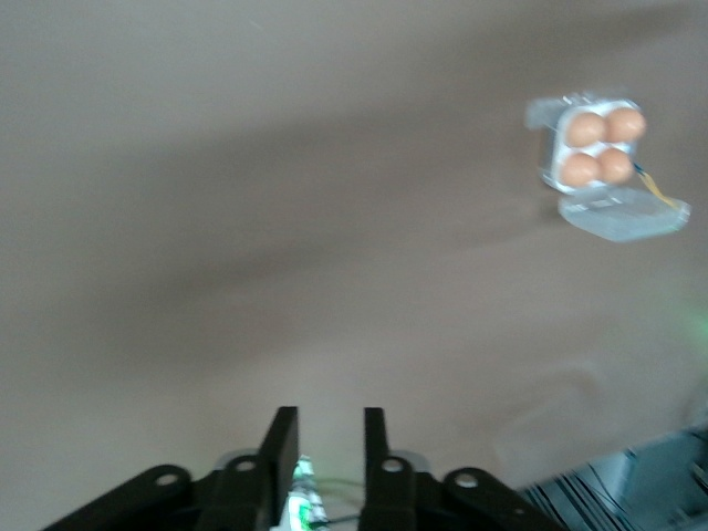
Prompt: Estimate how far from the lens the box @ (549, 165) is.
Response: 52.6 cm

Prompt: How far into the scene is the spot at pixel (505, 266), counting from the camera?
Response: 58.2 cm

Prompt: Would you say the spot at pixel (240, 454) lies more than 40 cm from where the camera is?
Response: Yep

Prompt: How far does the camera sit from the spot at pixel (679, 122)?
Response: 54.8 cm

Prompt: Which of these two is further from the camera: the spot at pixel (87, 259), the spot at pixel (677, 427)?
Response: The spot at pixel (677, 427)

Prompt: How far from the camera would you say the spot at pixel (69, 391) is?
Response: 50.2 cm

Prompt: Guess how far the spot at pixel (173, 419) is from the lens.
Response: 55.8 cm

